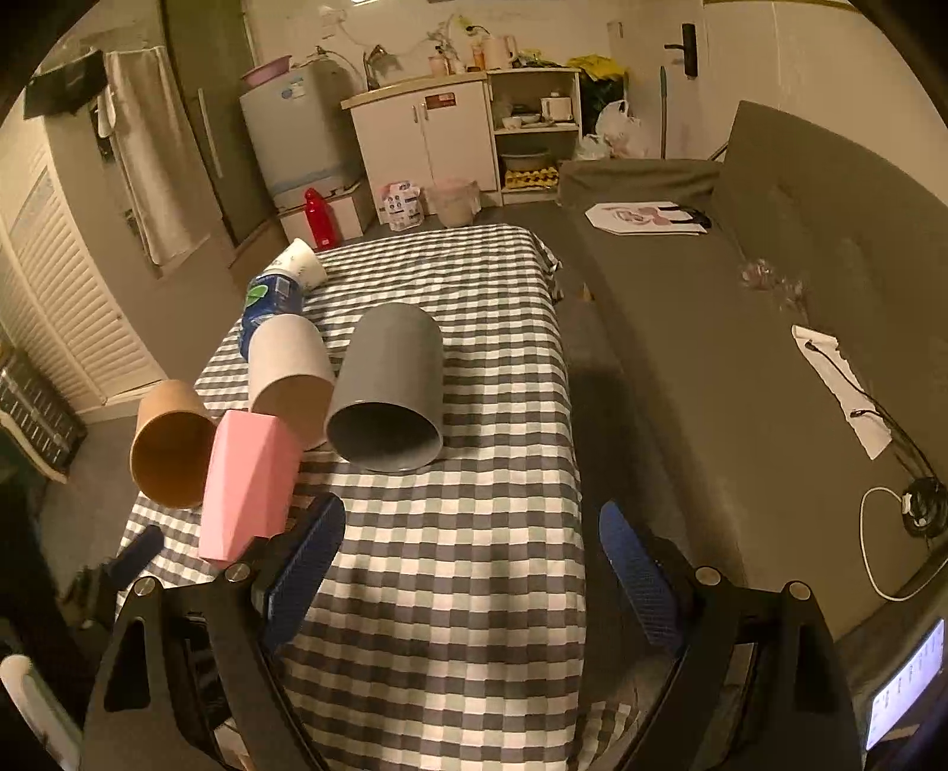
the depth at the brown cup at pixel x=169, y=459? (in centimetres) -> About 24 cm from the camera.
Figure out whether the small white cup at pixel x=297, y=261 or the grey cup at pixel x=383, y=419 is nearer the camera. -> The grey cup is closer to the camera.
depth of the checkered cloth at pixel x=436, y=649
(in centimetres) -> I'd estimate 15 cm.
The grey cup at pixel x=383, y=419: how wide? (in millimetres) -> Around 63 mm, I'd say.
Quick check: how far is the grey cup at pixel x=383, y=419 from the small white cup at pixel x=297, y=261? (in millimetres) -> Close to 257 mm.
